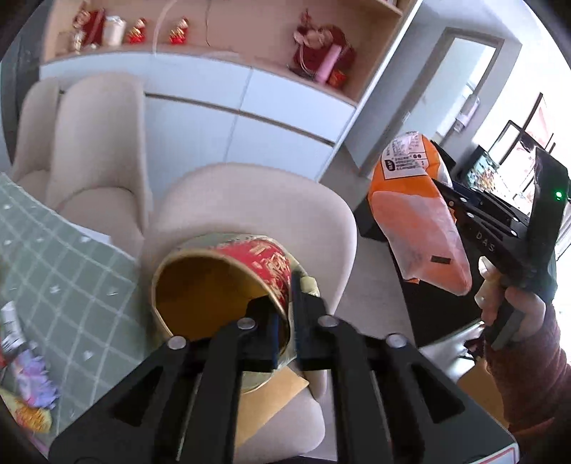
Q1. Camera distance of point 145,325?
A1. Approximately 23.4 cm.

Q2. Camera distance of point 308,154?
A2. Approximately 88.7 cm.

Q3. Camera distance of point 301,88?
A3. Approximately 67.5 cm.

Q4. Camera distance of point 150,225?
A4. Approximately 27.0 cm.

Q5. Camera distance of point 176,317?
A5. Approximately 11.0 cm.

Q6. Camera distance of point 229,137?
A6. Approximately 82.0 cm.

